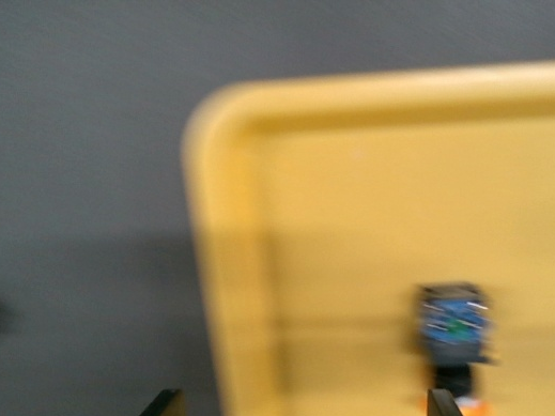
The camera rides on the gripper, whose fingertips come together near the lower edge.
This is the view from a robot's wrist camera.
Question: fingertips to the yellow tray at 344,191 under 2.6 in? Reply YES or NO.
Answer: NO

